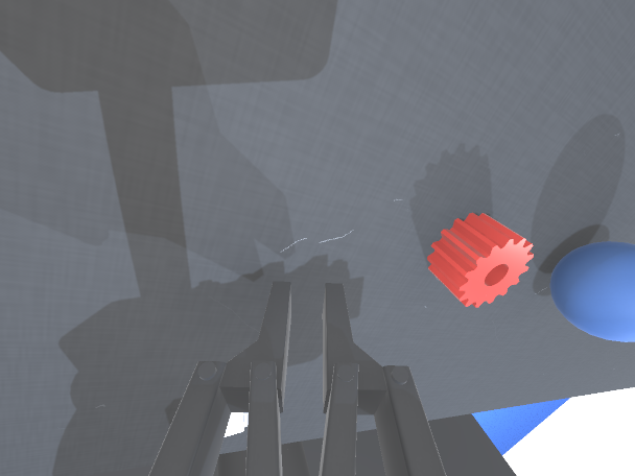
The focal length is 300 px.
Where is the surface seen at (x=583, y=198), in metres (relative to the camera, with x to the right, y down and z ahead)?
(0.147, -0.022, 0.164)

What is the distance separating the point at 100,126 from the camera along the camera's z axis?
0.253 feet

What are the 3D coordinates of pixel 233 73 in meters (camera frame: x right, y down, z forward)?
(-0.022, -0.044, 0.080)

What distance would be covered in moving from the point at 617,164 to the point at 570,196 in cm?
2.9

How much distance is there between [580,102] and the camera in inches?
4.93

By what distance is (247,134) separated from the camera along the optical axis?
89mm

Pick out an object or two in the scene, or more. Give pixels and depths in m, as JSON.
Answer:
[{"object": "ball", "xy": [607, 290], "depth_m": 0.153}, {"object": "gear", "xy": [476, 257], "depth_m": 0.123}]

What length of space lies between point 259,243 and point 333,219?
30 millimetres

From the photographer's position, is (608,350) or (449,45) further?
(608,350)

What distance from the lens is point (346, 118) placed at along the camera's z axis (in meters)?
0.10

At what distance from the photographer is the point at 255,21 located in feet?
0.25

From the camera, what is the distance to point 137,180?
0.09 meters

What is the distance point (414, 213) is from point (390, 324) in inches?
2.80

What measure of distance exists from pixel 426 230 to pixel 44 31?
13.7 centimetres

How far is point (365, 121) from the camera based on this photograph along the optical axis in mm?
99

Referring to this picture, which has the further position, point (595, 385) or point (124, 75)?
point (595, 385)

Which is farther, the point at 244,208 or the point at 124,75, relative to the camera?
the point at 244,208

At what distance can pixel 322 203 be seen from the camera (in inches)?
4.37
